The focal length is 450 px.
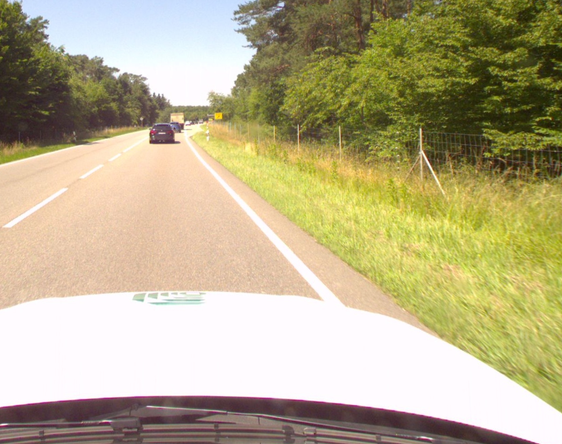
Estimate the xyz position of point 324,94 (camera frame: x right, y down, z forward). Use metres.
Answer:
(1.79, -5.27, 19.68)

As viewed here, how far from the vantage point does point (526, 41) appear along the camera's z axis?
1325cm

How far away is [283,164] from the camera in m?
15.6

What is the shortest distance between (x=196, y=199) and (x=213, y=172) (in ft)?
15.6

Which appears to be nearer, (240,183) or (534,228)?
(534,228)

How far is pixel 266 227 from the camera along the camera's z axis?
22.4 feet

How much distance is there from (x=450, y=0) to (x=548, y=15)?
14.3ft

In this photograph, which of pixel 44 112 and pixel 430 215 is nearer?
pixel 430 215

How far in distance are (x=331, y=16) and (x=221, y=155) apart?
13944 mm

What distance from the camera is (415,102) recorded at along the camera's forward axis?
58.3 feet

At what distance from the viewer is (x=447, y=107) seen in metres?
19.7

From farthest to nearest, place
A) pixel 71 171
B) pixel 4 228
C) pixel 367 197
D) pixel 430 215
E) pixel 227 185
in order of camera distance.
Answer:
1. pixel 71 171
2. pixel 227 185
3. pixel 367 197
4. pixel 430 215
5. pixel 4 228

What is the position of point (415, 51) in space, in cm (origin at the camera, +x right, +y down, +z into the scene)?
(510, -655, 1862)

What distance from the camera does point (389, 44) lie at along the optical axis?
21.3 meters

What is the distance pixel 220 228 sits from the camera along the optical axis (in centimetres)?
671

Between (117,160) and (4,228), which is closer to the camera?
(4,228)

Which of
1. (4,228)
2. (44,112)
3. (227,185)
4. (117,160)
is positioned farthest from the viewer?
(44,112)

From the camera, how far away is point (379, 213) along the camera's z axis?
791 centimetres

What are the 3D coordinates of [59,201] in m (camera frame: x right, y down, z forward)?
(-4.28, -0.28, 8.29)

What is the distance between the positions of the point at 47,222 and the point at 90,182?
4.67m

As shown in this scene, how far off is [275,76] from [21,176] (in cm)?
2547

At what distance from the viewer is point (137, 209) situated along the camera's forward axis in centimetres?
787

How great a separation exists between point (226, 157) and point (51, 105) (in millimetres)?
24262
